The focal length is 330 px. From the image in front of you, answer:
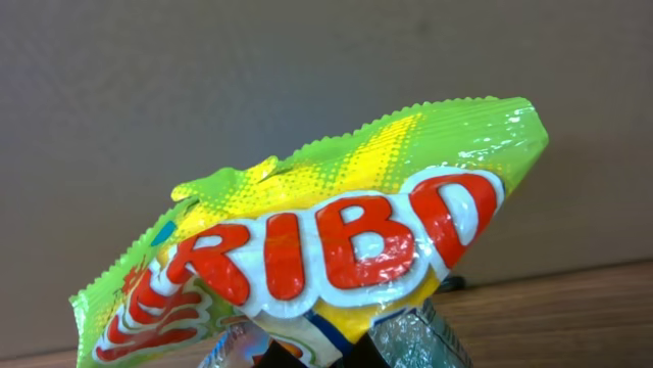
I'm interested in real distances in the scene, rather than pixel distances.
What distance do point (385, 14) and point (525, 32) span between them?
0.060 meters

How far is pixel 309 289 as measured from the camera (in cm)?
6.3

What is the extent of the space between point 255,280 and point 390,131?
0.164 feet

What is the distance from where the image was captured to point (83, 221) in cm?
20.4

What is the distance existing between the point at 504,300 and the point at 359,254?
23.7 cm

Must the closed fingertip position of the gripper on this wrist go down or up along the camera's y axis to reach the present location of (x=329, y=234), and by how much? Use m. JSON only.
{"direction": "up", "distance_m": 0.024}

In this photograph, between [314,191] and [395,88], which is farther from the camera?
[395,88]

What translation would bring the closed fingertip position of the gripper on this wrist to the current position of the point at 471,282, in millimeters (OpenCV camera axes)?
(114, 42, 159)

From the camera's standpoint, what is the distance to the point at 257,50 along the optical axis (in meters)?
0.140

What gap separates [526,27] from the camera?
5.29 inches

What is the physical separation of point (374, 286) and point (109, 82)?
0.150 meters

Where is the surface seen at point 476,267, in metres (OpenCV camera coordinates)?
(0.112, 0.062, 0.240)

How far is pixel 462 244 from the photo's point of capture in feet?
0.221

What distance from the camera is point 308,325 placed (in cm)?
6.2

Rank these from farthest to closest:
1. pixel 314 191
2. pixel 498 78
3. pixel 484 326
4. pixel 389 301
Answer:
pixel 484 326 > pixel 498 78 > pixel 314 191 > pixel 389 301

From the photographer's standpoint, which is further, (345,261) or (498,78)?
(498,78)

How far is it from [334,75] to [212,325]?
0.110 meters

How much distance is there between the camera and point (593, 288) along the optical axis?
0.239 metres

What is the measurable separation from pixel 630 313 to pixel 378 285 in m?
0.262

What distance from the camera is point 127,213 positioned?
200mm

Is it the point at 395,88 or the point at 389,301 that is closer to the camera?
the point at 389,301

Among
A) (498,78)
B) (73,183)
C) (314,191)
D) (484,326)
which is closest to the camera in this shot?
(314,191)

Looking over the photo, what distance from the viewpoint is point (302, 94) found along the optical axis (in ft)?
0.501

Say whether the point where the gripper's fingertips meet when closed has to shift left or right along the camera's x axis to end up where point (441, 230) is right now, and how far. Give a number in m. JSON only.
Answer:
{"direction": "right", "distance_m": 0.024}

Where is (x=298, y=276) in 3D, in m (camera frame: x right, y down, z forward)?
(-0.005, 0.018, 0.064)

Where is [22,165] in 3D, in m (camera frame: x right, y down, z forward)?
(-0.161, -0.009, 0.176)

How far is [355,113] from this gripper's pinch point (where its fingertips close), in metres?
0.095
